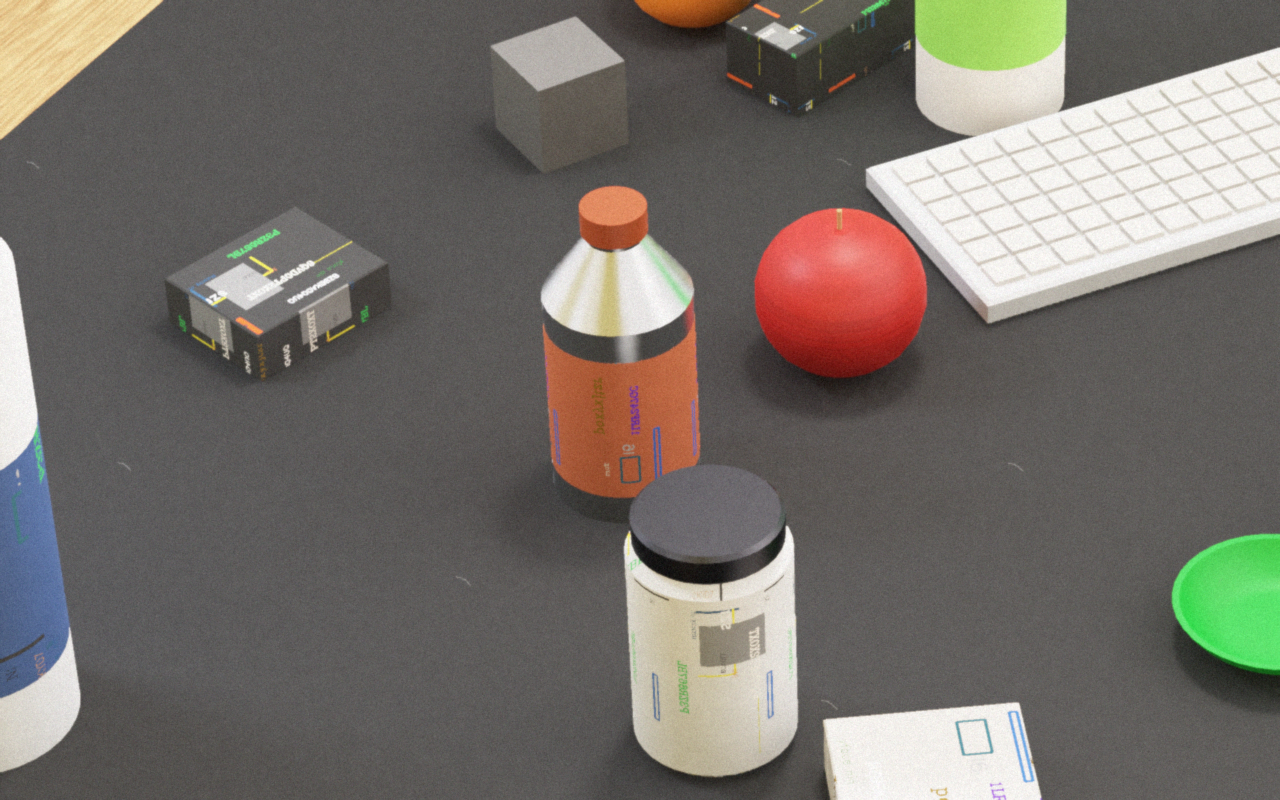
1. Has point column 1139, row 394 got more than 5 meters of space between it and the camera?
No.
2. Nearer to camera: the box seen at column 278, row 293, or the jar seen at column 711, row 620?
jar
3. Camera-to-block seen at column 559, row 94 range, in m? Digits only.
2.24
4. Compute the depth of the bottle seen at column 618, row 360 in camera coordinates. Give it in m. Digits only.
1.98
